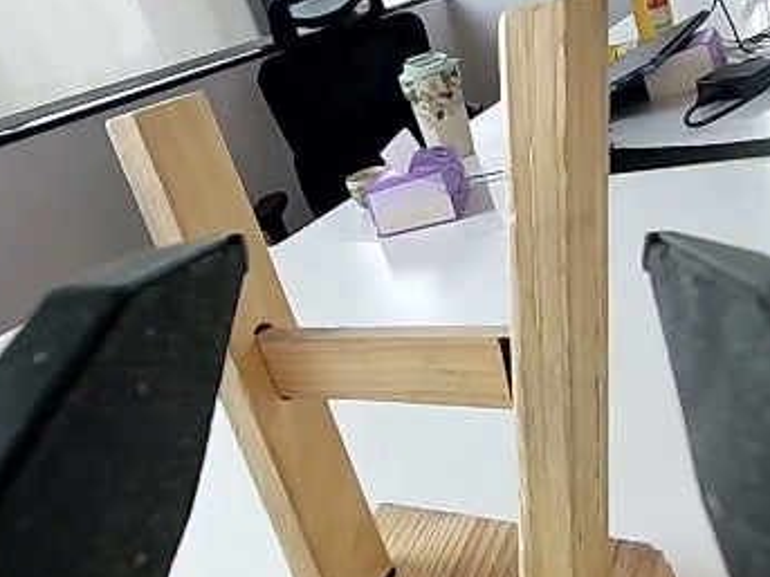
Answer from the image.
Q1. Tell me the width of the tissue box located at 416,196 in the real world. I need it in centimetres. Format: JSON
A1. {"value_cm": 6.9}

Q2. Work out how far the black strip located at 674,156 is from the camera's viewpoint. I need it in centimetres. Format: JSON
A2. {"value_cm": 71.4}

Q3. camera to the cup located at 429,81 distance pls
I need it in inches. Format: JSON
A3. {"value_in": 36.8}

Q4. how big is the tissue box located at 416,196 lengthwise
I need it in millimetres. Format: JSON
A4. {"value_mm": 115}

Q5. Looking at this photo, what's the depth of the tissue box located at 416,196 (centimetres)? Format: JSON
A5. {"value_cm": 73.9}

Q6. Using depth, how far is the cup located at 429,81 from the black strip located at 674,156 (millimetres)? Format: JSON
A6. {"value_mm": 367}

